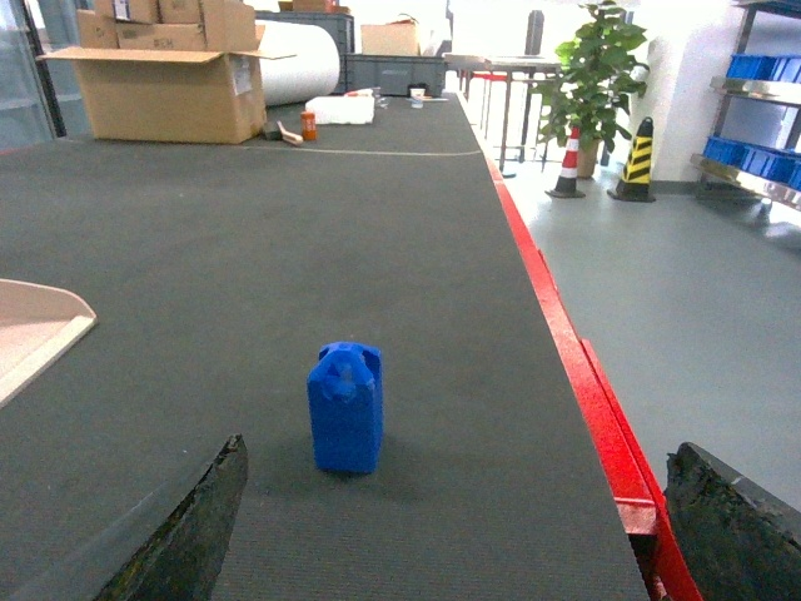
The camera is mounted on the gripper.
### In this wrist-cam shot, is the red strip on the left or the right side of the fingers?
Right

### In this wrist-cam shot, is the blue block on the left or the right side of the fingers?
Left

### tcp to the blue block along the approach axis, how far
In centimetres, please.
18 cm

### What forward distance along the approach axis separates the fingertips from the red strip (centimetres)?
33 cm

